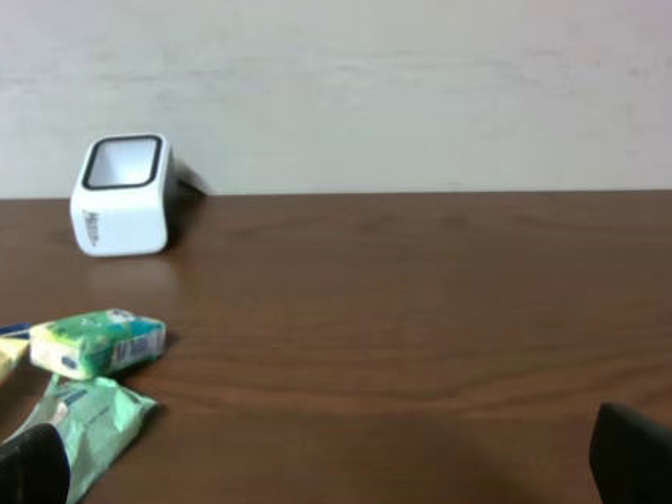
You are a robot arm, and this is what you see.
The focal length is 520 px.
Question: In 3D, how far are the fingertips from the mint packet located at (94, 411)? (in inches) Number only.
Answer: 9.2

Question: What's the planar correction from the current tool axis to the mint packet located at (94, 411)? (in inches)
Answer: left: 5.0 / down: 4.6

